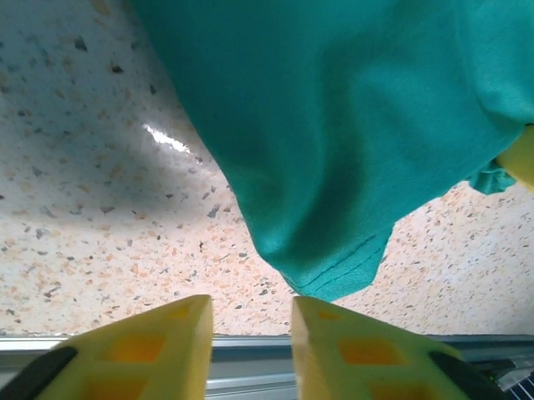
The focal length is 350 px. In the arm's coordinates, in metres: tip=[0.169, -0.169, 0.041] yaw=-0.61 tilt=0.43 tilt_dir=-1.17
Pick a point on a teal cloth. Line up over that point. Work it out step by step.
Teal cloth: pixel (343, 93)
Spot straight below the gripper: (216, 228)
Offset right in the image ≈ 0.038 m
Offset up in the image ≈ 0.044 m
Image right, in the arm's axes = (cos(yaw), sin(yaw)) = (cos(-0.61), sin(-0.61)) = (0.820, -0.573)
Image up, in the arm's axes = (-sin(yaw), cos(yaw)) = (0.573, 0.820)
Move = offset right × image right + offset up × image up = 0.038 × (0.820, -0.573) + 0.044 × (0.573, 0.820) = (0.056, 0.014) m
New position = tip + move = (0.169, -0.169) + (0.056, 0.014) = (0.225, -0.155) m
Length of the move = √(0.056² + 0.014²) = 0.058 m
Lined up before moving (within 0.02 m)? 0.058 ≥ 0.02, so no
